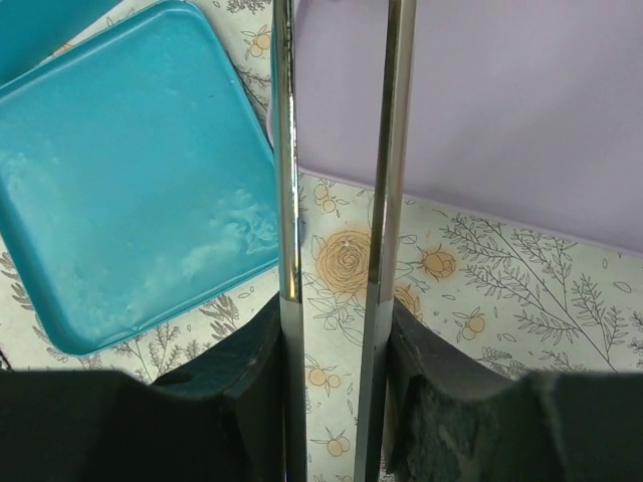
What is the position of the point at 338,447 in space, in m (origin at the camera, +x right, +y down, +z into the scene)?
(0.011, 0.133, 0.277)

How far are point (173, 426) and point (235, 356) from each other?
45 millimetres

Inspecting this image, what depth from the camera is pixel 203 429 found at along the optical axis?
0.162 feet

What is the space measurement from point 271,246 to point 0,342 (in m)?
0.202

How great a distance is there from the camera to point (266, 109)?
283mm

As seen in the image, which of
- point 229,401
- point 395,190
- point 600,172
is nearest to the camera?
point 229,401

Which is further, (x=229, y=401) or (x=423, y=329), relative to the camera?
(x=423, y=329)

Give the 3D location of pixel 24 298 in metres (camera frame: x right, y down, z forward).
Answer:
(-0.203, 0.040, 0.302)

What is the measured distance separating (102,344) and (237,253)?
111mm

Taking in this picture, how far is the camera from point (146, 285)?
0.948ft

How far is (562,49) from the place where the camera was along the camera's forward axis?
26.0cm

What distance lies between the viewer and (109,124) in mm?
293

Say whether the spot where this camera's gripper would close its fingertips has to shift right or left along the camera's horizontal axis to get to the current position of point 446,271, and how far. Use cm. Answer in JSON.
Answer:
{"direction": "right", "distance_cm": 7.4}

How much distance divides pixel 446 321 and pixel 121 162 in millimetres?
235

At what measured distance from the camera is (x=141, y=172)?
0.950 feet

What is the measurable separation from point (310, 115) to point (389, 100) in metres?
0.189

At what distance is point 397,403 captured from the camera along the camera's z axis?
0.079 metres

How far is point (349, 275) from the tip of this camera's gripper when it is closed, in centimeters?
12.9

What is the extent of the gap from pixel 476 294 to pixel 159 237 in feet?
0.680

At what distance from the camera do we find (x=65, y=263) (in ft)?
0.971

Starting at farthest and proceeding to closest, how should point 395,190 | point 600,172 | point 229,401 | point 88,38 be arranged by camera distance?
1. point 88,38
2. point 600,172
3. point 395,190
4. point 229,401

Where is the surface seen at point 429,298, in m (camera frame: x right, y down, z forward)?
(0.068, 0.036, 0.271)

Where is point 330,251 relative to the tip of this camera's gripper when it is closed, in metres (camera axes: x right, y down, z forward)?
(0.000, -0.013, 0.130)

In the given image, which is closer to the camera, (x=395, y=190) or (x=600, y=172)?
(x=395, y=190)

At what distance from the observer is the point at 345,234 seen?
0.278 meters

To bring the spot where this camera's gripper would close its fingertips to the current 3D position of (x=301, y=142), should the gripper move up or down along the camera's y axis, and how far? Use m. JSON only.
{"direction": "up", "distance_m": 0.083}

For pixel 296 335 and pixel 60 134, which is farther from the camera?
pixel 60 134
